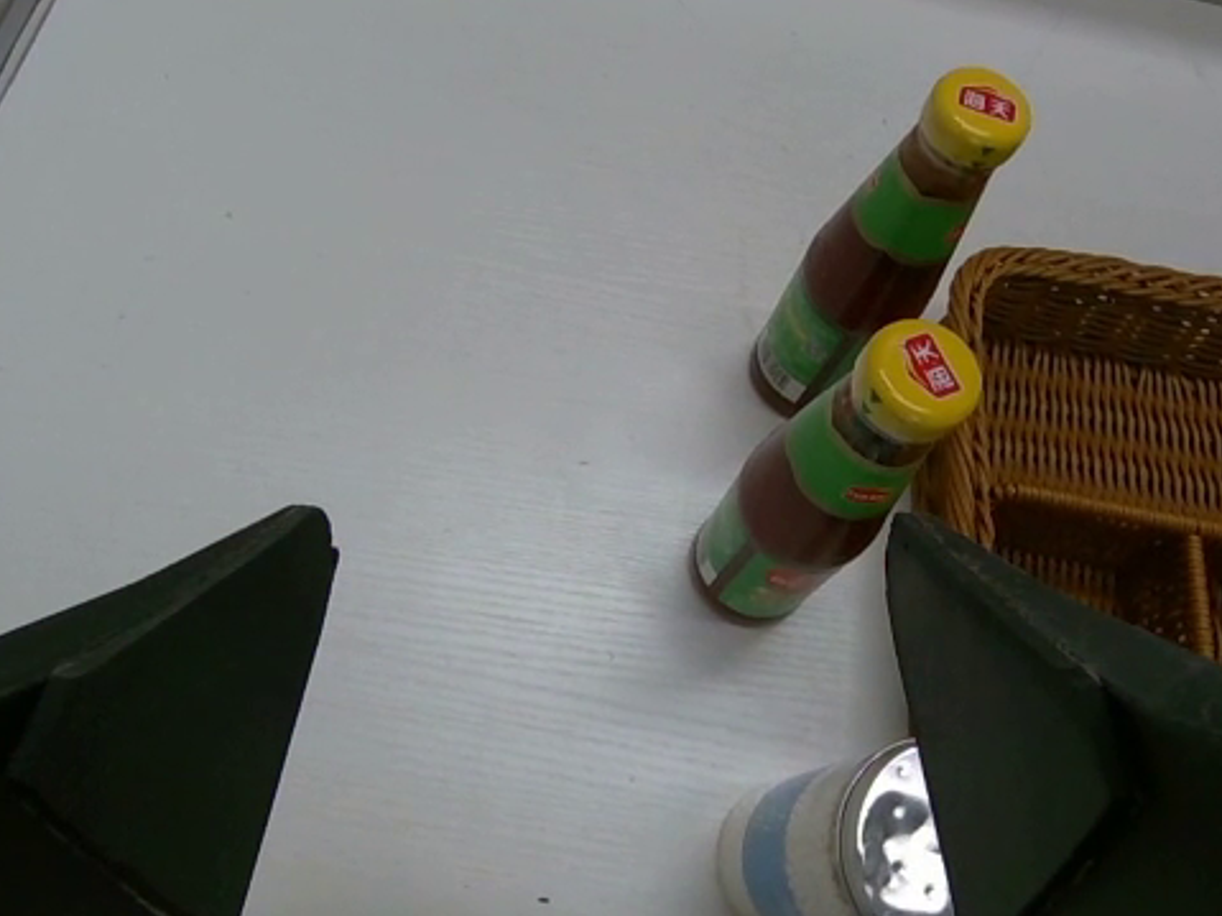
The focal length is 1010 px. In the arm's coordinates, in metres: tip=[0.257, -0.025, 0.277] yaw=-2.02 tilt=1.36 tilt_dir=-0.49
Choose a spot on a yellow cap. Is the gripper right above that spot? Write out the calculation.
Yellow cap: at (978, 116)
Where the gripper would land: (494, 774)
Offset right in the picture ≈ 0.125 m
Offset up in the picture ≈ 0.174 m
Picture right, in the arm's axes = (cos(yaw), sin(yaw)) = (cos(-2.02), sin(-2.02)) = (-0.434, -0.901)
Picture up, in the arm's axes = (-sin(yaw), cos(yaw)) = (0.901, -0.434)
Move = offset right × picture right + offset up × picture up = 0.125 × (-0.434, -0.901) + 0.174 × (0.901, -0.434) = (0.103, -0.188) m
Goal = tip + move = (0.257, -0.025) + (0.103, -0.188) = (0.360, -0.213) m
Length of the move = √(0.103² + (-0.188)²) = 0.214 m
Lined up (within 0.02 m)? 0.214 ≥ 0.02, so no
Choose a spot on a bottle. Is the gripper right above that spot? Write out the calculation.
Bottle: at (871, 271)
Where the gripper would land: (494, 774)
Offset right in the picture ≈ 0.119 m
Offset up in the picture ≈ 0.166 m
Picture right, in the arm's axes = (cos(yaw), sin(yaw)) = (cos(-2.02), sin(-2.02)) = (-0.434, -0.901)
Picture up, in the arm's axes = (-sin(yaw), cos(yaw)) = (0.901, -0.434)
Move = offset right × picture right + offset up × picture up = 0.119 × (-0.434, -0.901) + 0.166 × (0.901, -0.434) = (0.098, -0.179) m
Goal = tip + move = (0.257, -0.025) + (0.098, -0.179) = (0.355, -0.204) m
Length of the move = √(0.098² + (-0.179)²) = 0.204 m
Lined up (within 0.02 m)? 0.204 ≥ 0.02, so no
